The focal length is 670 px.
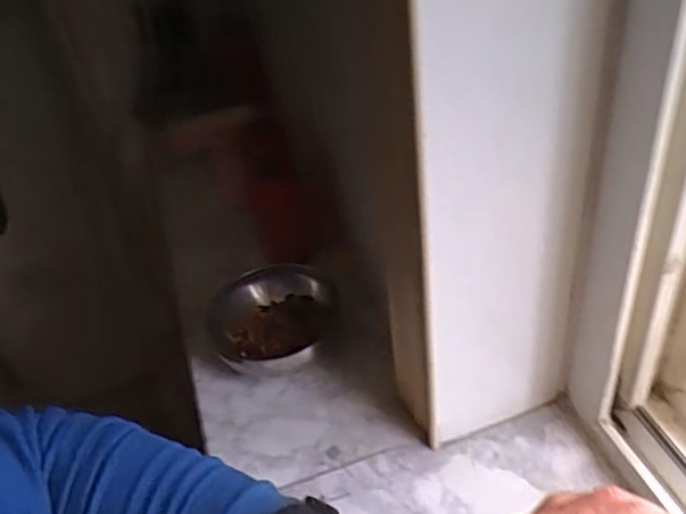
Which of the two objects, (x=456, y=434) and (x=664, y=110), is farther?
(x=456, y=434)

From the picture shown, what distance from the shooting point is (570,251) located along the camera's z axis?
1.324 feet

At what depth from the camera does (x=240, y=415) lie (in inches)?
20.17

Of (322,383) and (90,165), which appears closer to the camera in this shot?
(322,383)

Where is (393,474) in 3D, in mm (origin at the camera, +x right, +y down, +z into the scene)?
(35, 151, 463)

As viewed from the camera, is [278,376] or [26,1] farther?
[26,1]

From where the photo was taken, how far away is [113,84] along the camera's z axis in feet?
2.563

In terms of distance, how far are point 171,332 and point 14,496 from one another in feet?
3.370

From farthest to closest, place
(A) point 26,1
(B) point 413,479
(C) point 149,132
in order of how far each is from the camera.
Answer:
(C) point 149,132, (A) point 26,1, (B) point 413,479

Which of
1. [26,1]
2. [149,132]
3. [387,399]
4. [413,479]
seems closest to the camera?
[413,479]

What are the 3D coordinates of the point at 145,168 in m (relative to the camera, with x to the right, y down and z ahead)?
(-0.255, -0.114, 0.858)

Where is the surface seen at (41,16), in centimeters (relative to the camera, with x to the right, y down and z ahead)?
(-34.6, -27.6, 76.3)

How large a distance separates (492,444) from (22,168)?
0.882m

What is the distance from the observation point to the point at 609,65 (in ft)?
1.067

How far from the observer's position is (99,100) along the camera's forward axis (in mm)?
812

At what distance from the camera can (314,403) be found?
1.690 feet

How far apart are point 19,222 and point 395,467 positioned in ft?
3.427

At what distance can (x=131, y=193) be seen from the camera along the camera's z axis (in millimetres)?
902

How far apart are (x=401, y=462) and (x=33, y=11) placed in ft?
2.154

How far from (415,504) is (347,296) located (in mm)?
174

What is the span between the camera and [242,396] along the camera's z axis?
52.6cm

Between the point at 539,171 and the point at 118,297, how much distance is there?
1100 mm

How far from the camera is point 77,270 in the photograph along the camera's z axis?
4.266 ft
